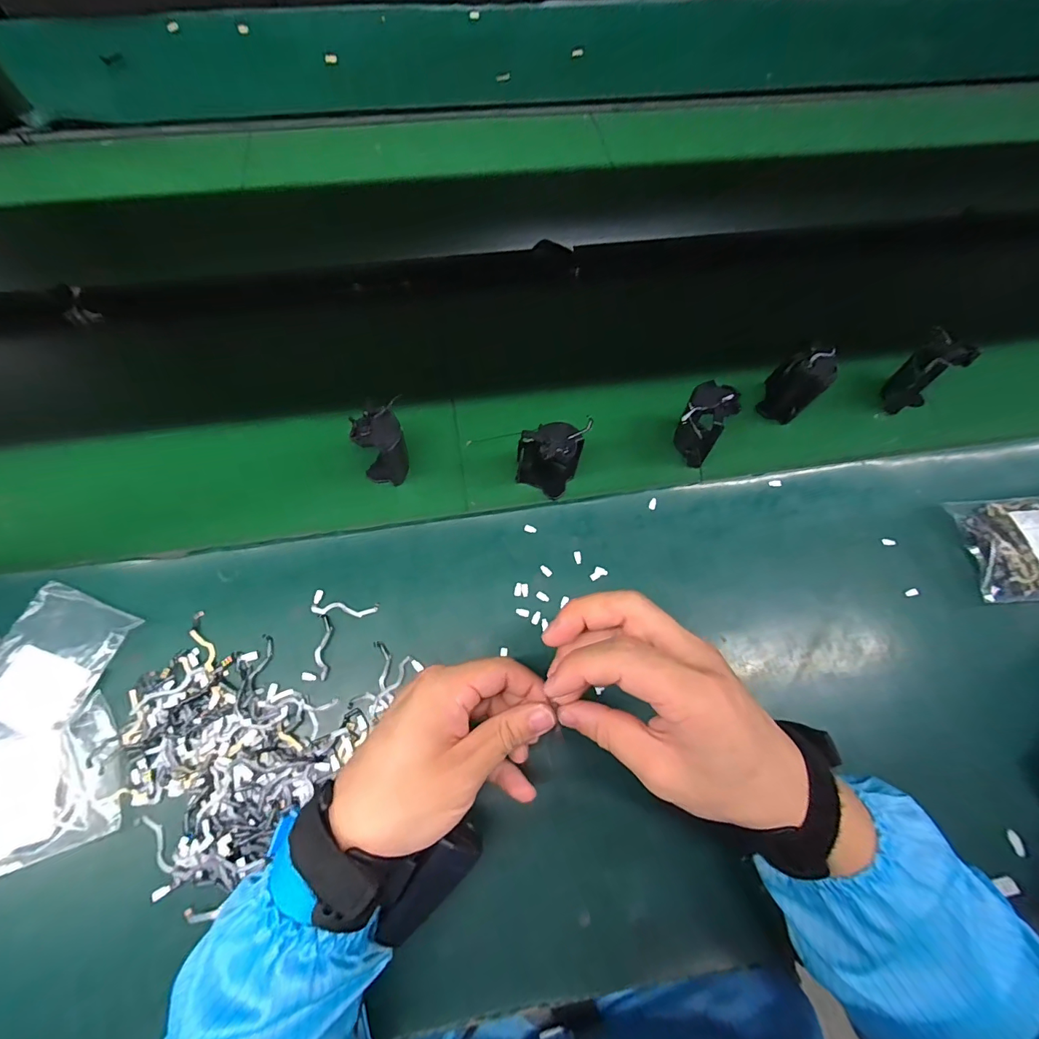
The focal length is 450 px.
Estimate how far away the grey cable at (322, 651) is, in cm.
35.8
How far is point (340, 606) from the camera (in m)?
0.371
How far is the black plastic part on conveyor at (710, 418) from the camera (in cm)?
42.1
